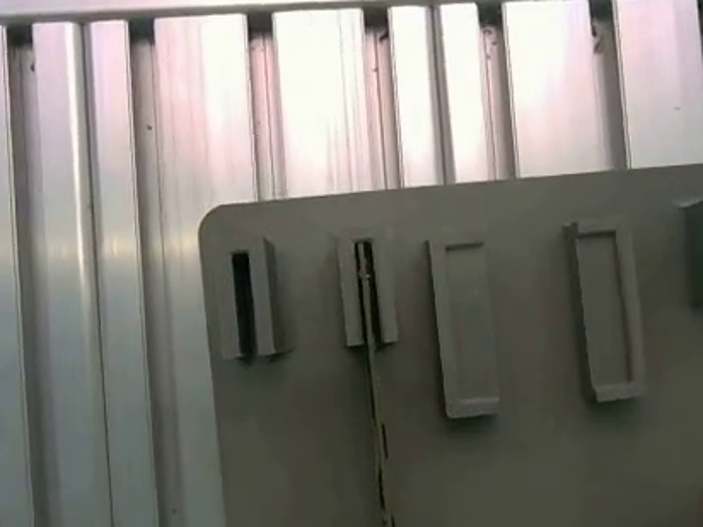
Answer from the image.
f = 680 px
| the grey holder plate at (569, 488) depth (from camera) | 213 mm |
| pixel (647, 500) camera depth | 213 mm |
| pixel (24, 48) depth (from camera) | 245 mm |
| true distance the grey holder plate at (569, 488) to pixel (492, 285) | 71 mm |
| camera-to-pixel (7, 2) distance | 238 mm |
| pixel (628, 282) camera depth | 210 mm |
| depth of pixel (492, 285) | 219 mm |
| range pixel (7, 2) to pixel (75, 157) | 57 mm |
